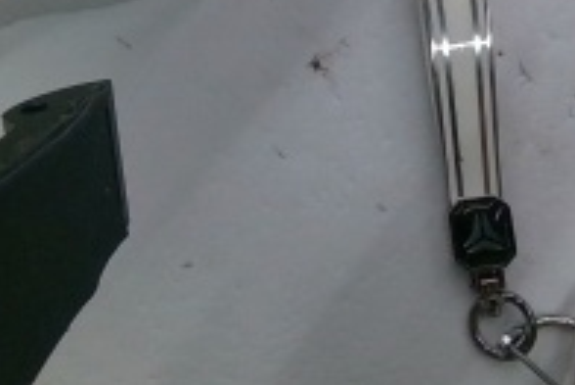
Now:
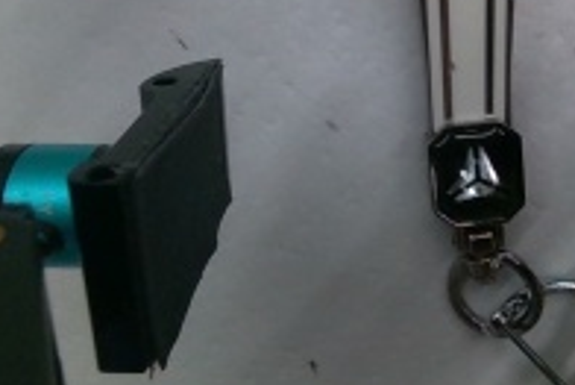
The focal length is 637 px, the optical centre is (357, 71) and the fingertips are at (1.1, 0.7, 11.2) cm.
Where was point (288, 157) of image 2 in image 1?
[352, 231]
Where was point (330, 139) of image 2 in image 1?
[380, 217]
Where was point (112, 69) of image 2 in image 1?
[232, 173]
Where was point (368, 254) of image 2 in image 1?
[409, 301]
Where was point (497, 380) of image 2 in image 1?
out of view
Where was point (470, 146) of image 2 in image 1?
[477, 214]
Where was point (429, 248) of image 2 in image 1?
[454, 294]
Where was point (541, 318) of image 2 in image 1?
[536, 343]
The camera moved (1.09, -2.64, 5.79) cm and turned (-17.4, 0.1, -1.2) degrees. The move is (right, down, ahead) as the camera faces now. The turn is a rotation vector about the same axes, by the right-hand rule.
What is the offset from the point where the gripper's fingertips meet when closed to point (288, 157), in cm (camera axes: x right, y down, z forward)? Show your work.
In image 1: (352, 231)
Lens distortion: small
With the camera's turn undone = (352, 231) rotated by (17.4, -0.1, 1.2) degrees = (350, 34)
Disparity in y = 34 − 157 = -123 px
Pixels from centre = 34 − 71 = -37 px
Depth = (focal length × move down − pixels from centre × move ahead) / disparity = (637 × (-2.64) − (-37) × 5.79) / (-123) = (-1681.68 − (-214.23)) / (-123) = -1467.45 / (-123) = 11.9 cm
Right of the camera = (x − centre x) × depth / focal length = (288 − 357) × 11.9 / 637 = -1.3 cm
Down from the camera = (y − centre y) × depth / focal length = (157 − 71) × 11.9 / 637 = 1.6 cm
Offset = (right, down, depth) − fingertips = (-1.3, 1.6, 11.9) − (1.1, 0.7, 11.2) = (-2.4, 0.9, 0.7) cm
Between the fingers? maybe
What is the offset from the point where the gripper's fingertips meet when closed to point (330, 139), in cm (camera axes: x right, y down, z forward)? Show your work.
In image 1: (380, 217)
Lens distortion: small
With the camera's turn undone = (380, 217) rotated by (17.4, -0.1, 1.2) degrees = (377, 21)
Disparity in y = 21 − 139 = -118 px
Pixels from centre = 21 − 71 = -50 px
Depth = (focal length × move down − pixels from centre × move ahead) / disparity = (637 × (-2.64) − (-50) × 5.79) / (-118) = (-1681.68 − (-289.5)) / (-118) = -1392.18 / (-118) = 11.8 cm
Right of the camera = (x − centre x) × depth / focal length = (330 − 357) × 11.8 / 637 = -0.5 cm
Down from the camera = (y − centre y) × depth / focal length = (139 − 71) × 11.8 / 637 = 1.3 cm
Offset = (right, down, depth) − fingertips = (-0.5, 1.3, 11.8) − (1.1, 0.7, 11.2) = (-1.6, 0.6, 0.6) cm
Between the fingers? yes
